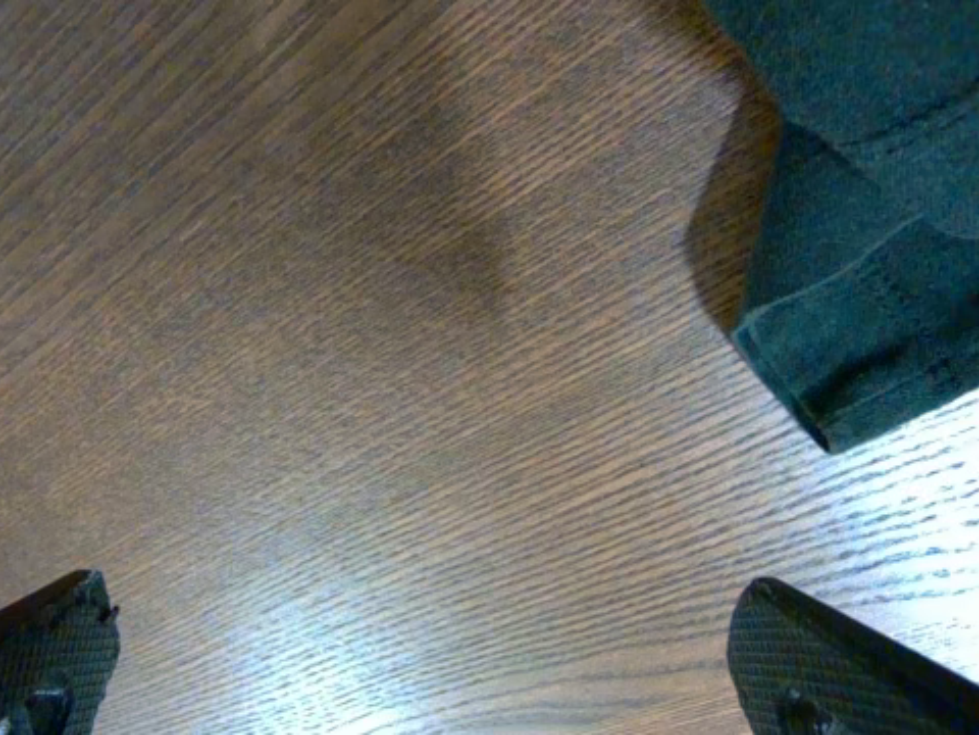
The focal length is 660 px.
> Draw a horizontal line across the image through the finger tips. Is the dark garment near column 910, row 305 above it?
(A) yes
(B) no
(A)
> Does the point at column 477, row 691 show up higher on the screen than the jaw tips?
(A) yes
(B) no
(B)
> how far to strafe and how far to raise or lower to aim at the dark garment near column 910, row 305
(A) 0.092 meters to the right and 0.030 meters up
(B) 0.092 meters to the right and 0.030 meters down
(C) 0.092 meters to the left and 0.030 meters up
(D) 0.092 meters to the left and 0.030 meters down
(A)
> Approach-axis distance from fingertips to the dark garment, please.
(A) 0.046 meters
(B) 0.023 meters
(A)
